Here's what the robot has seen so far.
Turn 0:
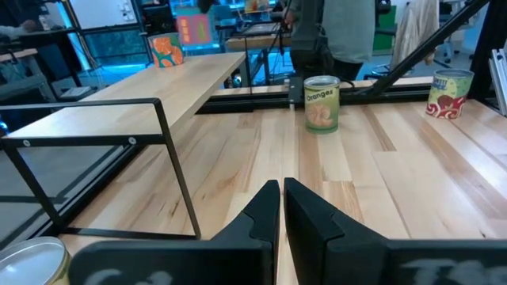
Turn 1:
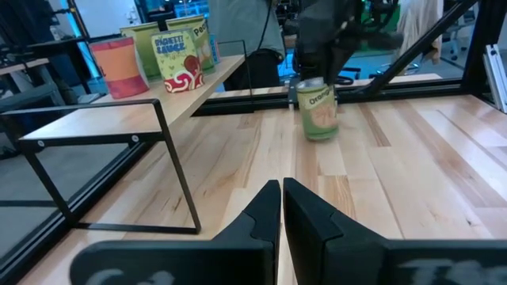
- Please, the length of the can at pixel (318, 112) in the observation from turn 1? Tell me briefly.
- Somewhere around 11.8 centimetres.
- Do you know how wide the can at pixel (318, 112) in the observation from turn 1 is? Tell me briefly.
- It's about 6.8 centimetres across.
